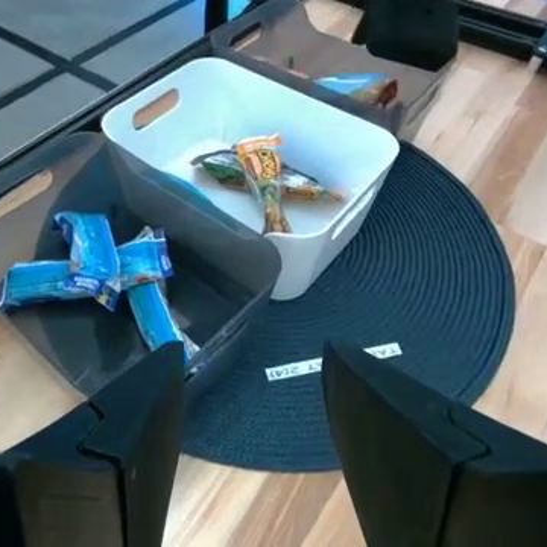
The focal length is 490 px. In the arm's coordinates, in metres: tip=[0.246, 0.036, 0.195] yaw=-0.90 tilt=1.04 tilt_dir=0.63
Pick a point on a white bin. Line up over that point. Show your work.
White bin: pixel (360, 145)
Spot straight below the gripper: below the picture
Offset right in the picture ≈ 0.112 m
Offset up in the picture ≈ 0.267 m
Picture right, in the arm's axes = (cos(yaw), sin(yaw)) = (cos(-0.90), sin(-0.90)) = (0.622, -0.783)
Picture up, in the arm's axes = (-sin(yaw), cos(yaw)) = (0.783, 0.622)
Move = offset right * picture right + offset up * picture up = 0.112 * (0.622, -0.783) + 0.267 * (0.783, 0.622) = (0.279, 0.078) m
Goal = tip + move = (0.246, 0.036) + (0.279, 0.078) = (0.525, 0.114) m
Distance to move = sqrt(0.279^2 + 0.078^2) = 0.290 m
Lined up to begin with (within 0.02 m)? 0.290 >= 0.02, so no
